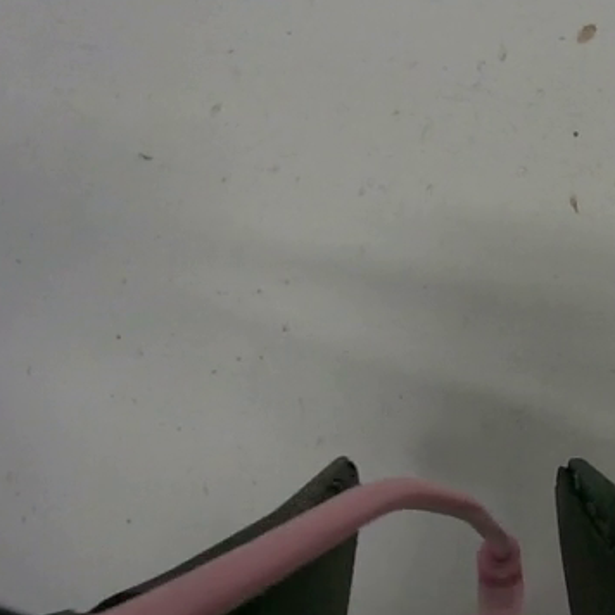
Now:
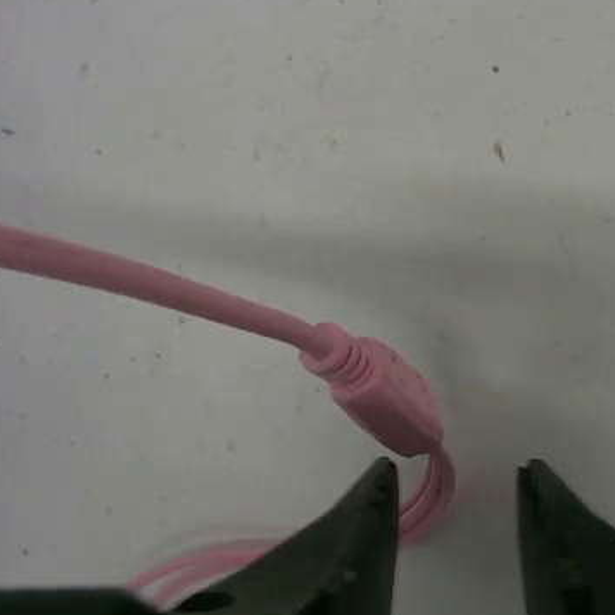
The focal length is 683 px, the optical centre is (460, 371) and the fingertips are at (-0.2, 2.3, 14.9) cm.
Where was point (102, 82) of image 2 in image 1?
[232, 120]
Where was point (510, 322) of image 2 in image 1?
[575, 351]
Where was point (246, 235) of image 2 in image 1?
[347, 260]
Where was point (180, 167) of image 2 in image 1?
[294, 197]
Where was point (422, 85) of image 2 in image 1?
[510, 143]
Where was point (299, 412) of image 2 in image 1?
[383, 415]
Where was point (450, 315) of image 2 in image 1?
[522, 342]
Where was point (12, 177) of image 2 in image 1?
[147, 195]
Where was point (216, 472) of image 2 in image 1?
[304, 463]
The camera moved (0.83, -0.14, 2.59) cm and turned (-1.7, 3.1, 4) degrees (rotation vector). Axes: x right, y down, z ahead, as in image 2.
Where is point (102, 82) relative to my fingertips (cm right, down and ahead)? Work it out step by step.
Same point in image 1: (232, 120)
Lens distortion: small
With the camera's turn undone = (232, 120) rotated by (1.7, -3.1, -4) degrees = (169, 110)
Shift in x = 169 - 102 = 67 px
Pixels from centre = 169 - 460 = -291 px
Depth = (focal length · move right - pixels from centre · move ahead) / shift = (683 · 0.83 - (-291) · 2.59) / 67 = (566.89 - (-753.69)) / 67 = 1320.58 / 67 = 19.7 cm
Right of the camera ≈ -10.4 cm
Down from the camera ≈ -8.5 cm
Offset = (right, down, depth) - fingertips = (-10.4, -8.5, 19.7) - (-0.2, 2.3, 14.9) = (-10.2, -10.8, 4.8) cm
Between the fingers? no
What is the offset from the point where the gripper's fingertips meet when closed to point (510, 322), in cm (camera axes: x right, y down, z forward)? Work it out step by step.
Same point in image 1: (575, 351)
Lens distortion: small
With the camera's turn undone = (575, 351) rotated by (1.7, -3.1, -4) degrees = (535, 324)
Shift in x = 535 - 510 = 25 px
Pixels from centre = 535 - 460 = 75 px
Depth = (focal length · move right - pixels from centre · move ahead) / shift = (683 · 0.83 - 75 · 2.59) / 25 = (566.89 - 194.25) / 25 = 372.64 / 25 = 14.9 cm
Right of the camera = (x - centre x) · depth / focal length = (510 - 460) · 14.9 / 683 = 1.1 cm
Down from the camera = (y - centre y) · depth / focal length = (322 - 371) · 14.9 / 683 = -1.1 cm
Offset = (right, down, depth) - fingertips = (1.1, -1.1, 14.9) - (-0.2, 2.3, 14.9) = (1.3, -3.4, 0.0) cm
Between the fingers? no
